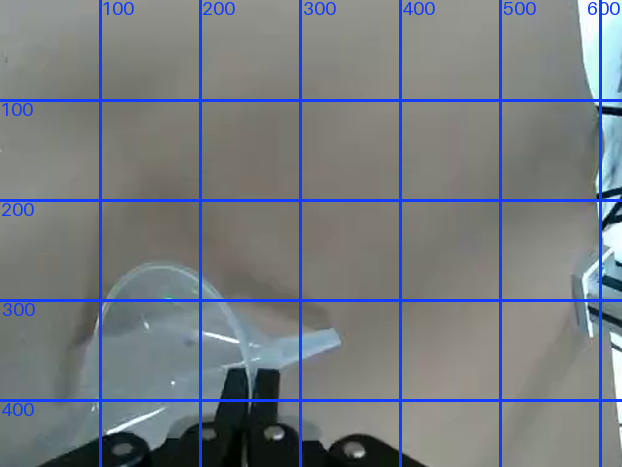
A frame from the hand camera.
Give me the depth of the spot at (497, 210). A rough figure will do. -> 33 centimeters
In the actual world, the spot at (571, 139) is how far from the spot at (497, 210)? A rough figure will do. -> 8 centimeters
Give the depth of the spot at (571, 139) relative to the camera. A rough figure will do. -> 35 centimeters
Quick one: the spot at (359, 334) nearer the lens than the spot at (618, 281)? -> yes
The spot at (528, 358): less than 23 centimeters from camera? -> no
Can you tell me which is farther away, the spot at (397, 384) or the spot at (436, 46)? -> the spot at (397, 384)
